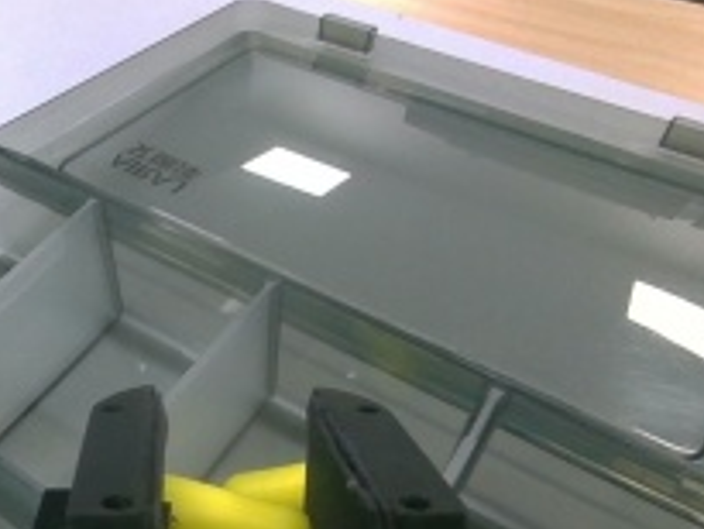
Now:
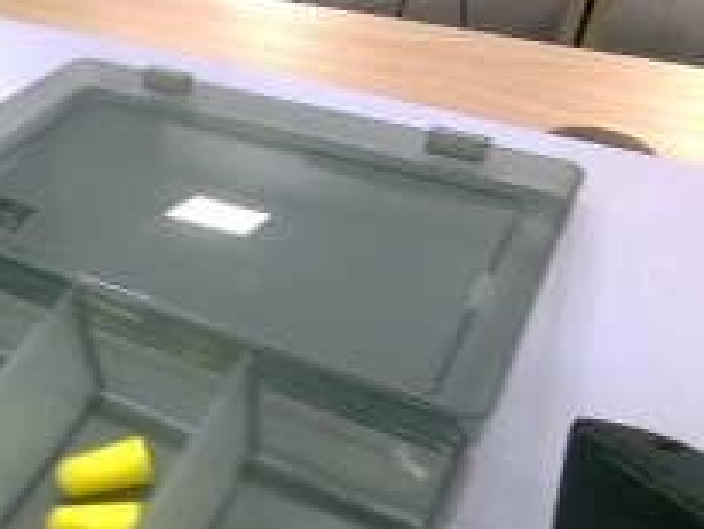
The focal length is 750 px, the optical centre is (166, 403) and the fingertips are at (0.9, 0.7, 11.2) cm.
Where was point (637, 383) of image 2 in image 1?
out of view
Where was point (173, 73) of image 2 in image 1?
[354, 24]
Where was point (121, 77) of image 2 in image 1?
[291, 23]
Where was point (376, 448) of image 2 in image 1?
[622, 515]
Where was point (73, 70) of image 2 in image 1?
[237, 11]
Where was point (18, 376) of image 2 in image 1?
[211, 371]
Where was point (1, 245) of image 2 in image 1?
[167, 209]
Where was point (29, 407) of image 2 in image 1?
[214, 407]
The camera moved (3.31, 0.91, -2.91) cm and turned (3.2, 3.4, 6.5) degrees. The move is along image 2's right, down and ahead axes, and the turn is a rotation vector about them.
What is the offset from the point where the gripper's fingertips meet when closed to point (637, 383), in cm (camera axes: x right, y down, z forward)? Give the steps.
In image 1: out of view, so can't triangulate
Estimated depth: about 20.2 cm
Right of the camera = (x - centre x) * depth / focal length = (637 - 166) * 20.2 / 750 = 12.7 cm
Down from the camera = (y - centre y) * depth / focal length = (383 - 403) * 20.2 / 750 = -0.5 cm
Offset = (right, down, depth) - fingertips = (12.7, -0.5, 20.2) - (0.9, 0.7, 11.2) = (11.8, -1.2, 9.0) cm
Between the fingers? no
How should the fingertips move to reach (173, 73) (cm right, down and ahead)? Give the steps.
In image 1: (354, 24)
Lens distortion: small
With the camera's turn undone = (354, 24) rotated by (-3.2, -3.4, -6.5) degrees = (263, 64)
Disparity in x = 263 - 173 = 90 px
Pixels from centre = 263 - 166 = 97 px
Depth = (focal length * move right - pixels from centre * move ahead) / disparity = (750 * 3.31 - 97 * (-2.91)) / 90 = (2482.5 - (-282.27)) / 90 = 2764.77 / 90 = 30.7 cm
Right of the camera = (x - centre x) * depth / focal length = (173 - 166) * 30.7 / 750 = 0.3 cm
Down from the camera = (y - centre y) * depth / focal length = (73 - 403) * 30.7 / 750 = -13.5 cm
Offset = (right, down, depth) - fingertips = (0.3, -13.5, 30.7) - (0.9, 0.7, 11.2) = (-0.6, -14.2, 19.5) cm
Between the fingers? no
